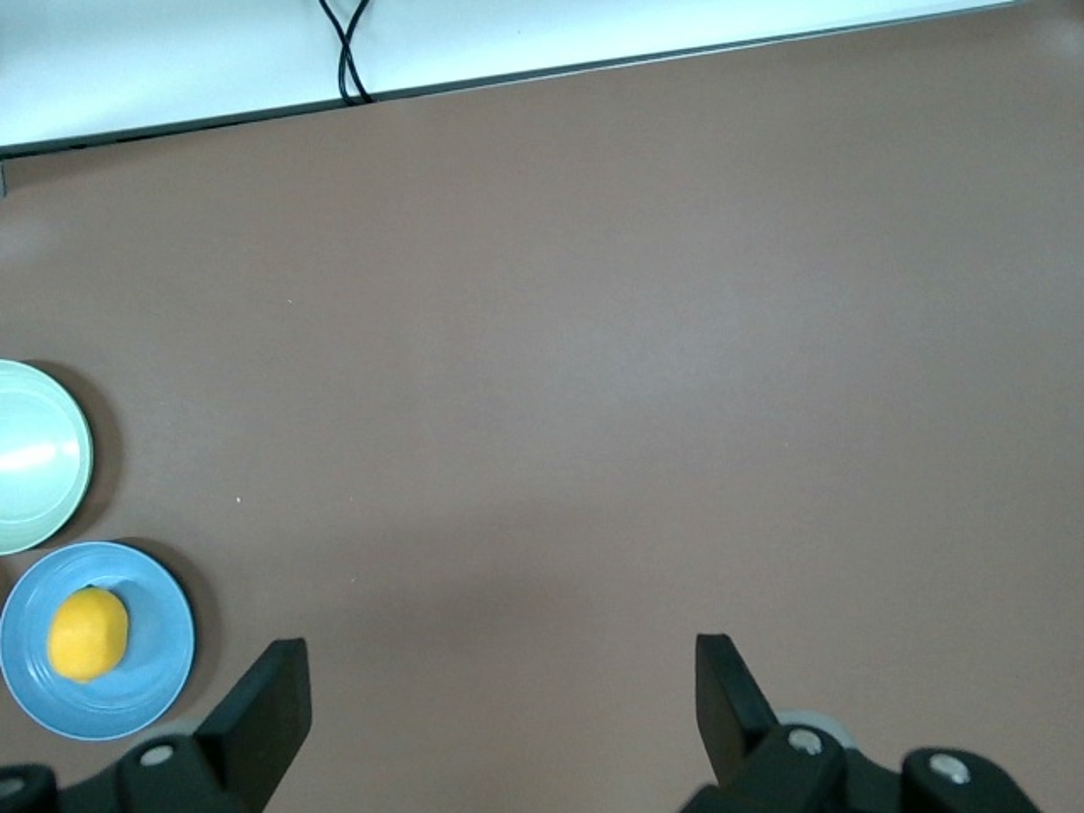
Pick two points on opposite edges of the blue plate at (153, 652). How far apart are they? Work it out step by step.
Actual size ≈ 19.7 cm
Opposite edges: (97, 542), (97, 741)
Size in the image = 741 - 542 = 199 px
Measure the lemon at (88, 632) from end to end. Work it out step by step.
Actual size ≈ 8.7 cm
Opposite edges: (88, 588), (88, 681)
Size in the image = 681 - 588 = 93 px
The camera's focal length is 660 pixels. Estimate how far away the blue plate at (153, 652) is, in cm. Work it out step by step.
Depth = focal length · actual size / size in the image = 660 · 19.7 / 199 = 65.3 cm
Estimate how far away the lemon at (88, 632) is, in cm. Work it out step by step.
Depth = focal length · actual size / size in the image = 660 · 8.7 / 93 = 61.7 cm
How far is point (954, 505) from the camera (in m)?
0.646
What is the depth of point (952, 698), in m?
0.645
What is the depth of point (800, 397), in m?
0.653
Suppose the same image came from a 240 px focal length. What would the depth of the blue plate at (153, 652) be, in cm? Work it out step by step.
Depth = focal length · actual size / size in the image = 240 · 19.7 / 199 = 23.8 cm
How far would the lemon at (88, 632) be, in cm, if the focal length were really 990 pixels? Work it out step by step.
Depth = focal length · actual size / size in the image = 990 · 8.7 / 93 = 92.6 cm
